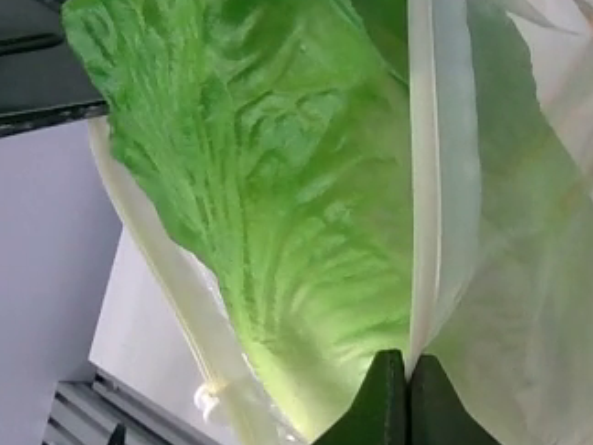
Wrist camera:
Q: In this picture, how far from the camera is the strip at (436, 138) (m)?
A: About 0.136 m.
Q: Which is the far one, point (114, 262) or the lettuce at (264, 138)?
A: Point (114, 262).
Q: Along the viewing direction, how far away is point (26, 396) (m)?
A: About 0.840 m.
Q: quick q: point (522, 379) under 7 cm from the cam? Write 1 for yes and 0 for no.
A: 0
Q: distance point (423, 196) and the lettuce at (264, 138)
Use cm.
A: About 3.7 cm.
